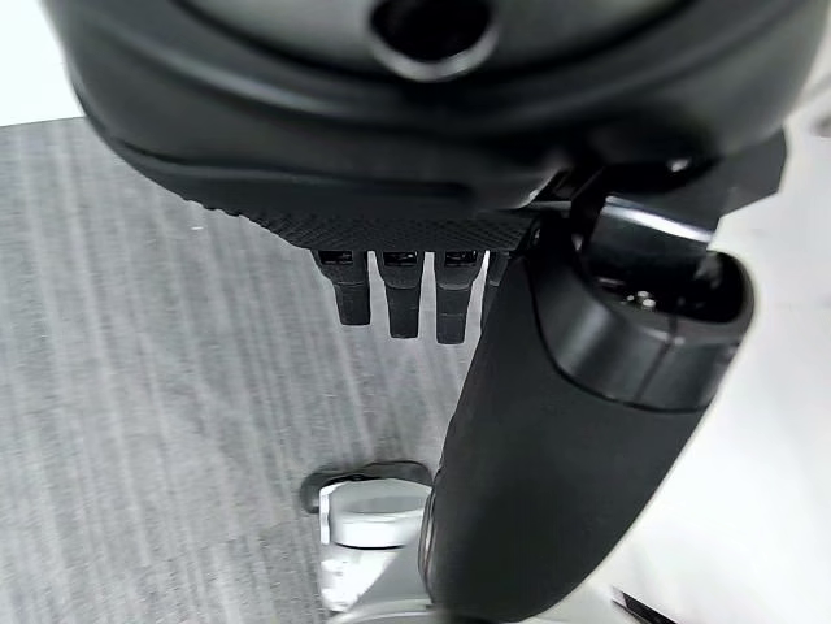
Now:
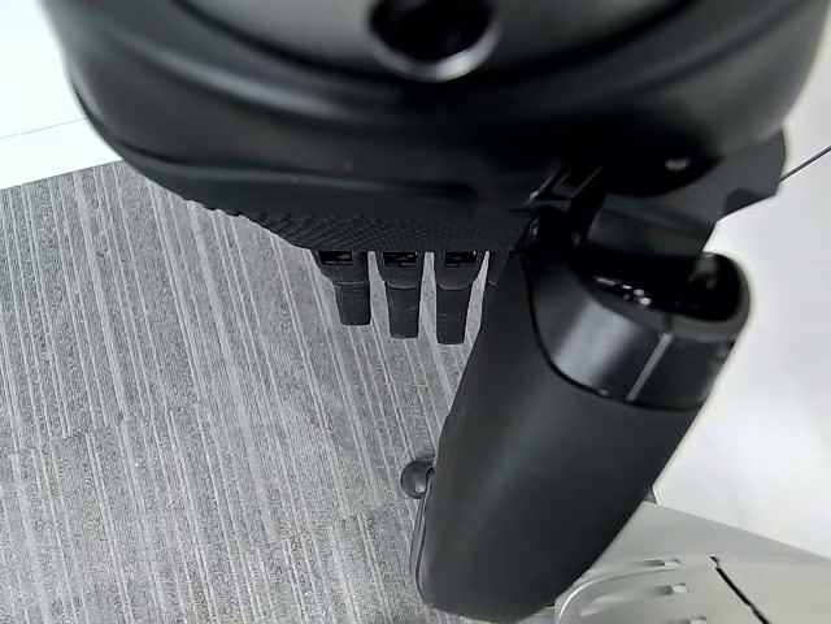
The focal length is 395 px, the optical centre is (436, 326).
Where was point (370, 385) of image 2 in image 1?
[270, 393]
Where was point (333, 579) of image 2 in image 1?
[216, 606]
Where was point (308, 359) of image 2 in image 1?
[197, 362]
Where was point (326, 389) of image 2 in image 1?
[218, 396]
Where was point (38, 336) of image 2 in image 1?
out of view
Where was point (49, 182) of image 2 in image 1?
out of view
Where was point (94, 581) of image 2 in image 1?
out of view
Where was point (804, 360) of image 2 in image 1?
hidden
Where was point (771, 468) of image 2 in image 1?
hidden
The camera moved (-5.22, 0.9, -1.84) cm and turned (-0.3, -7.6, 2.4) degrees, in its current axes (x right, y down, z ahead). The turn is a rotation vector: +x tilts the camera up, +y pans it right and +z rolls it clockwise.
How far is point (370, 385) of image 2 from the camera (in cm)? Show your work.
In image 1: (270, 393)
Lens distortion: small
Corrected for the turn = (270, 393) rotated by (0.3, 7.6, -2.4) degrees = (332, 393)
Shift in x = 332 - 370 = -38 px
Pixels from centre = 332 - 436 = -104 px
Depth = (focal length * move right - pixels from centre * move ahead) / shift = (395 * (-5.22) - (-104) * (-1.84)) / (-38) = (-2061.9 - 191.36) / (-38) = -2253.26 / (-38) = 59.3 cm
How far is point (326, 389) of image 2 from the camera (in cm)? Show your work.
In image 1: (218, 396)
Lens distortion: small
Corrected for the turn = (218, 396) rotated by (0.3, 7.6, -2.4) degrees = (285, 397)
Shift in x = 285 - 326 = -41 px
Pixels from centre = 285 - 436 = -151 px
Depth = (focal length * move right - pixels from centre * move ahead) / shift = (395 * (-5.22) - (-151) * (-1.84)) / (-41) = (-2061.9 - 277.84) / (-41) = -2339.74 / (-41) = 57.1 cm
